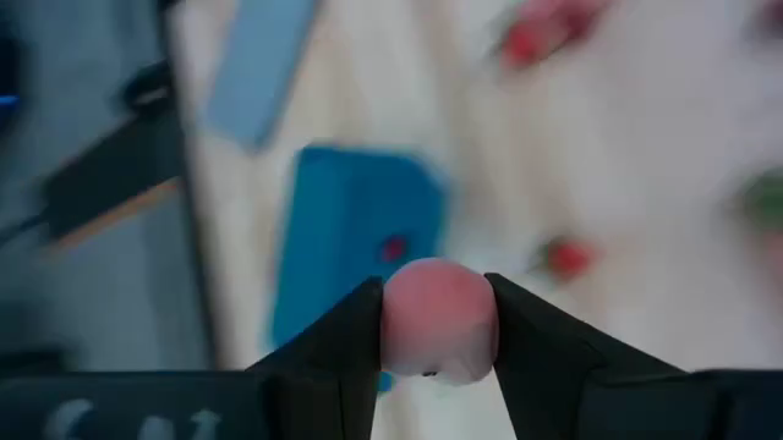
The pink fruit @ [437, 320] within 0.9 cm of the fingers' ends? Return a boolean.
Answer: false
